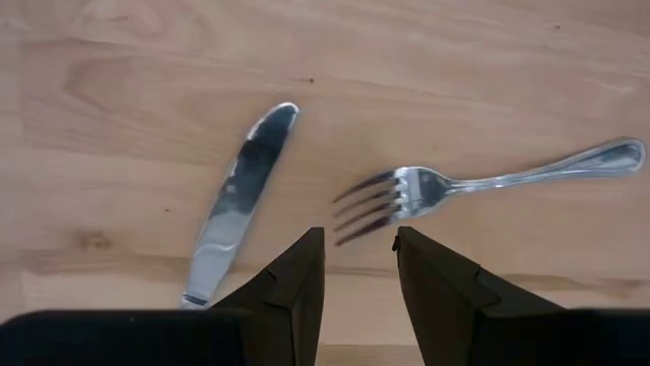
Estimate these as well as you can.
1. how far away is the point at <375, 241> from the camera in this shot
17.5 cm.
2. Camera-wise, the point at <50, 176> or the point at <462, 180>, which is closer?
The point at <50, 176>.
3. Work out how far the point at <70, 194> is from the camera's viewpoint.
14.6 cm.
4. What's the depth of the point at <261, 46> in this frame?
14.7 cm.
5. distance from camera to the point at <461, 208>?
18.0 cm.
